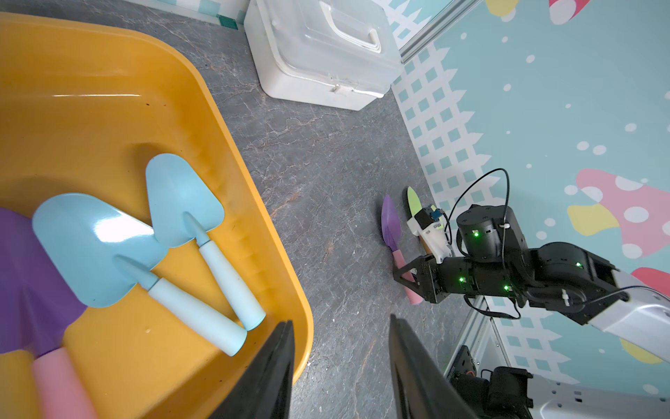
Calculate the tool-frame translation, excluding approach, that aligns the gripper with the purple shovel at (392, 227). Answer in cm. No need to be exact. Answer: 12 centimeters right; 19 centimeters down
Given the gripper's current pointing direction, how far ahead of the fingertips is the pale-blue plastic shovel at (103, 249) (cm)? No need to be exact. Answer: roughly 11 centimeters
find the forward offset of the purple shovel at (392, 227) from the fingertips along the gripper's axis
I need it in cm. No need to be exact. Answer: roughly 37 centimeters
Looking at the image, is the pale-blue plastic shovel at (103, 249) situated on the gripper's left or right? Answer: left
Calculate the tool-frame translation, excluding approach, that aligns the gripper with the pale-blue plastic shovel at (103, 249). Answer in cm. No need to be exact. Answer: 21 centimeters left; 4 centimeters down
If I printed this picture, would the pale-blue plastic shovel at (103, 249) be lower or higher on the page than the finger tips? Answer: higher
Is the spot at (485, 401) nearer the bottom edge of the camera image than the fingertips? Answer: yes
